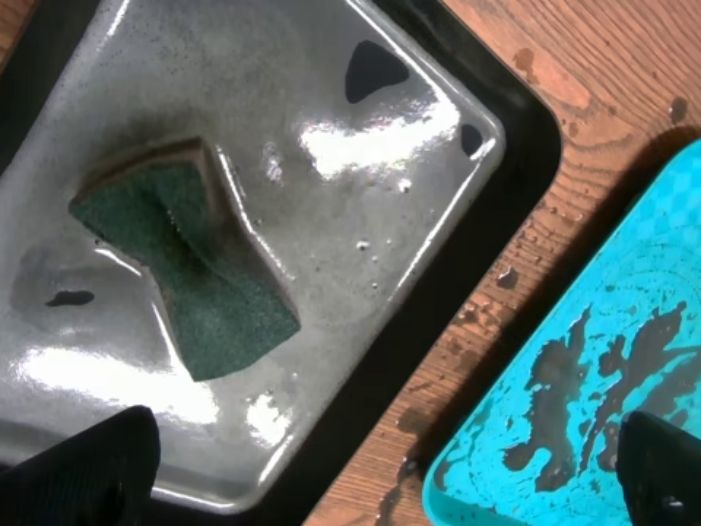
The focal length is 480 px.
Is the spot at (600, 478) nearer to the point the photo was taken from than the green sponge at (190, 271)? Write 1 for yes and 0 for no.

0

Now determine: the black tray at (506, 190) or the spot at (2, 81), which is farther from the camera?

The black tray at (506, 190).

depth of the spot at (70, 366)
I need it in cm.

22 centimeters.

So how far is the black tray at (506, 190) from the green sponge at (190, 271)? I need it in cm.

15 centimeters.

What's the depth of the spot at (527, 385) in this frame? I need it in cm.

30 centimeters.

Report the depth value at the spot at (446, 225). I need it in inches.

9 inches.

